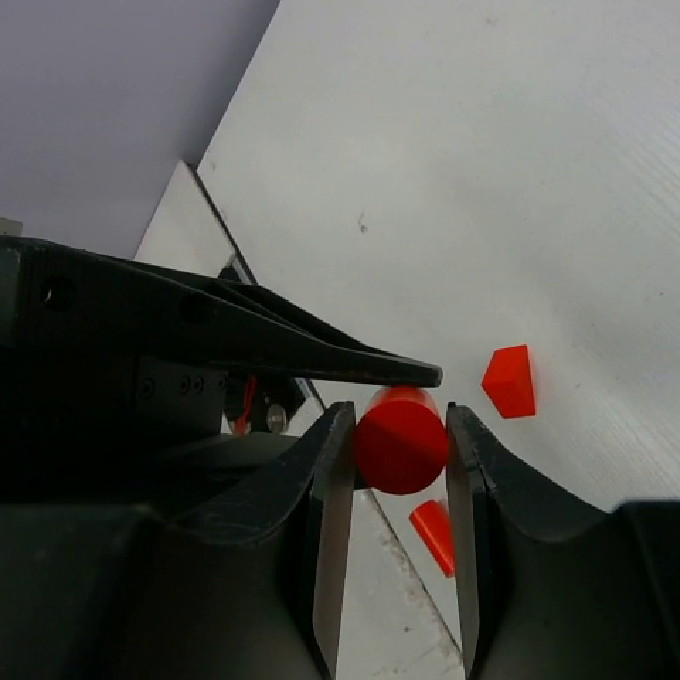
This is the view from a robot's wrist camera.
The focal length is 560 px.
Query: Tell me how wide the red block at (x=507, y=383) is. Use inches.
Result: about 1.3 inches
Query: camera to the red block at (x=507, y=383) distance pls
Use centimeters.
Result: about 36.1 centimeters
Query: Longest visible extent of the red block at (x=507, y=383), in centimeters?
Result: about 4.7 centimeters
